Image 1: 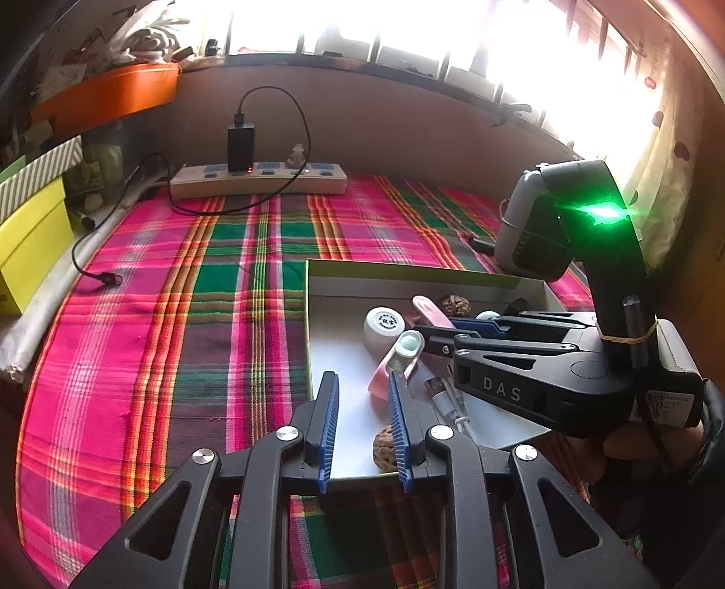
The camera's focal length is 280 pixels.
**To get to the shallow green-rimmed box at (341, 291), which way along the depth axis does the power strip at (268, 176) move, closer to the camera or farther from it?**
closer

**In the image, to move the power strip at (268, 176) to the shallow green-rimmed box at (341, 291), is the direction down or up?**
down

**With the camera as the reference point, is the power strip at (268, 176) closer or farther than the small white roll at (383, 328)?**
farther

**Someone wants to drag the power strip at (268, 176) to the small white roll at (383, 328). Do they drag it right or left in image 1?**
right

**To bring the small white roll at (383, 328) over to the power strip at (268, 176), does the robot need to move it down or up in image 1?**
up

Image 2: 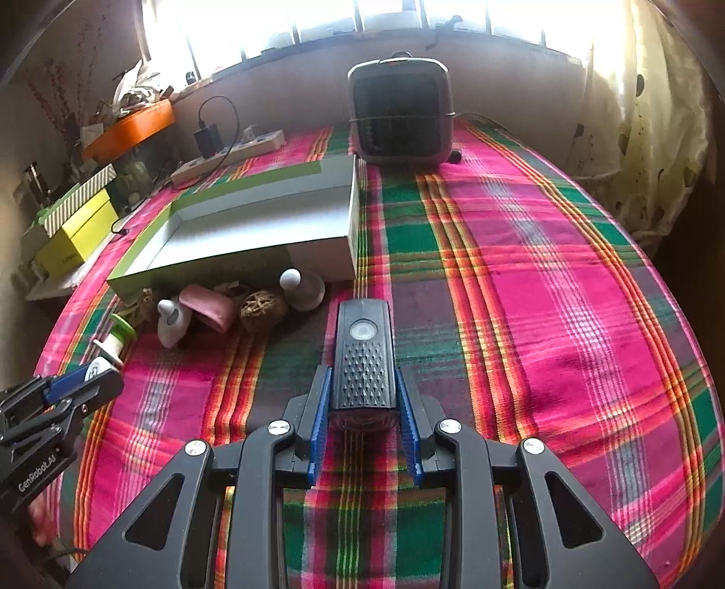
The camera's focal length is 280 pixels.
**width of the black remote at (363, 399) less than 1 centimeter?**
No

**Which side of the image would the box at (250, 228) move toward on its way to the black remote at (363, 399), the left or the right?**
right

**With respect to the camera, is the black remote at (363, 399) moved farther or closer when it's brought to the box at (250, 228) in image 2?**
farther

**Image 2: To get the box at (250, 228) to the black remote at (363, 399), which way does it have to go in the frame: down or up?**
down

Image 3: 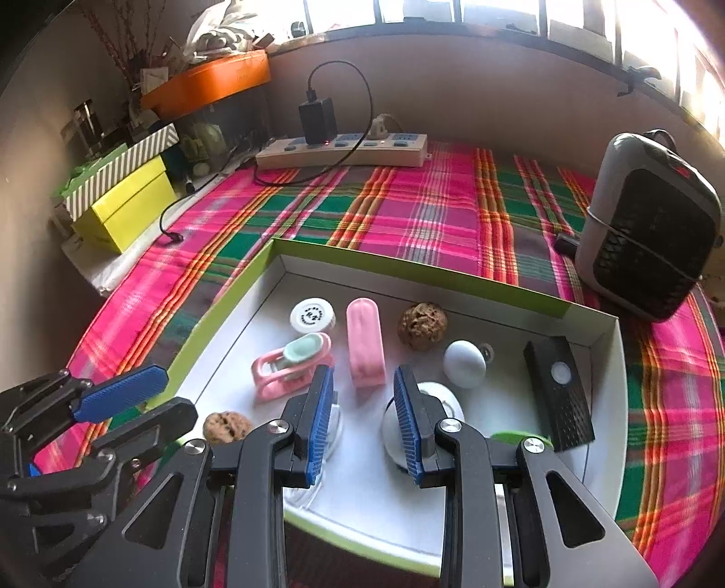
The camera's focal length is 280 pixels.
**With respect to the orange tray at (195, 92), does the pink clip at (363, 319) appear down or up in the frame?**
down

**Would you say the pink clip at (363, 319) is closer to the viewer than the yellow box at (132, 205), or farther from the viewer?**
closer

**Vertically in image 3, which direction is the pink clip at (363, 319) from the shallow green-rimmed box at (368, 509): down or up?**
up

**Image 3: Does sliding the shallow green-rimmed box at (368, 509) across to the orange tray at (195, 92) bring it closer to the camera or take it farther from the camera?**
farther

